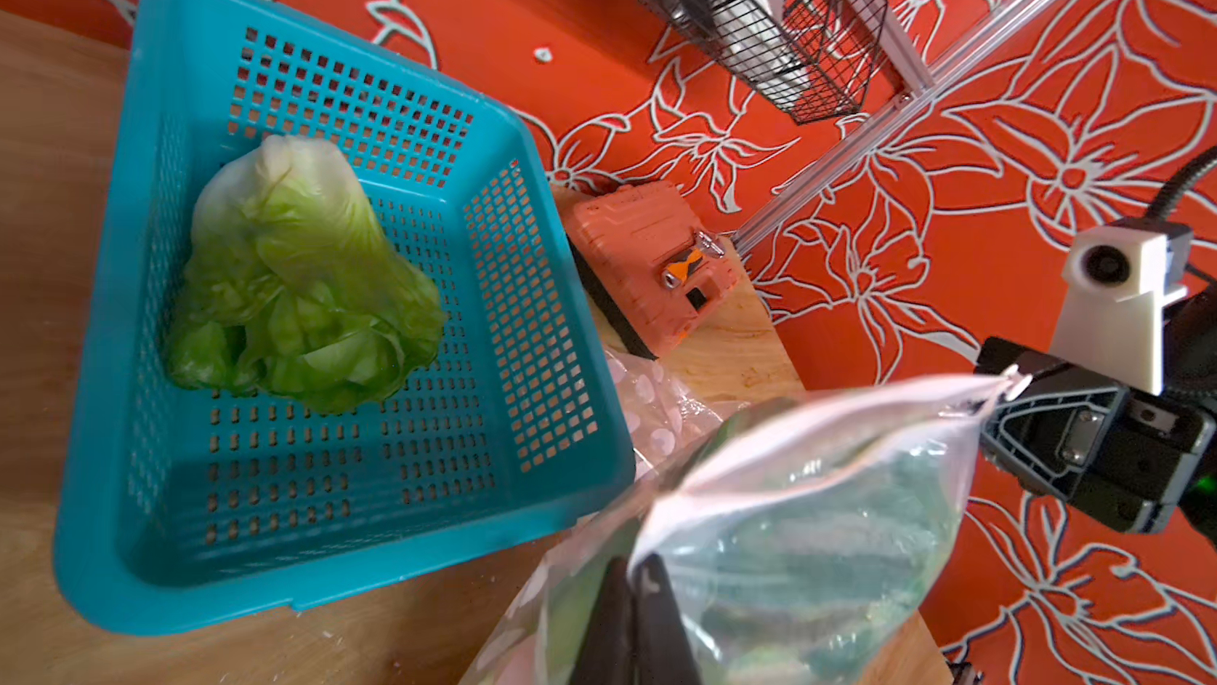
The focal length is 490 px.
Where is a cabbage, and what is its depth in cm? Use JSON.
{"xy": [306, 313], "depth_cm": 25.7}
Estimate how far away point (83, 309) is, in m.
0.268
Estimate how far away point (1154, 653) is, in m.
0.588
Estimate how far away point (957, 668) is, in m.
0.702
